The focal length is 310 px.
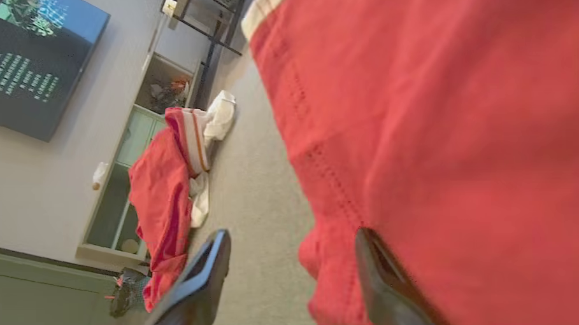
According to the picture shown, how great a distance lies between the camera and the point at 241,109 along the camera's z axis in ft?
1.110

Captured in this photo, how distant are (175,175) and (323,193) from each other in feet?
0.860

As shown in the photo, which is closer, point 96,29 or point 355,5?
point 355,5

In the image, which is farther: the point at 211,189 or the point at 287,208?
the point at 211,189

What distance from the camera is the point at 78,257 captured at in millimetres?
1794

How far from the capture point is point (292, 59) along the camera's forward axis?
116 mm

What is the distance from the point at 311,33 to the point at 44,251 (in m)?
2.246

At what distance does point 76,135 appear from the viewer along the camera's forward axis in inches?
80.35

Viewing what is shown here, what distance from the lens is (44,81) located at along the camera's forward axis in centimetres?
199.4

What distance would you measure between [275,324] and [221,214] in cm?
13.6

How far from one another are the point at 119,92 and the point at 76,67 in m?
0.296

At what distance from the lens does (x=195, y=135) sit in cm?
35.4

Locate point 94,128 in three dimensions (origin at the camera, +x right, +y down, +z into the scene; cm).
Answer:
(-130.6, -22.5, 211.6)

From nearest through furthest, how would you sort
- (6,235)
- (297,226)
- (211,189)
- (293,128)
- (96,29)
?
(293,128), (297,226), (211,189), (6,235), (96,29)

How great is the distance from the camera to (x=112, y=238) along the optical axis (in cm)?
185.8

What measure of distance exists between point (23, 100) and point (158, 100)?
31.53 inches

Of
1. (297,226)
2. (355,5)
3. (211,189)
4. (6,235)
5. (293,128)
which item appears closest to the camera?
(355,5)

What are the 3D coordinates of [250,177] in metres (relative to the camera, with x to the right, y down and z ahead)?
(-0.030, 0.012, 0.246)

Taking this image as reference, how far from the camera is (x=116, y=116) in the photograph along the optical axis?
222.5 cm

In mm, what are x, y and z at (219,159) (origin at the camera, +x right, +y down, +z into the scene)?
(-75, -2, 339)

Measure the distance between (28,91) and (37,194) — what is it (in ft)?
2.108

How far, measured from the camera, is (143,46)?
2516 millimetres
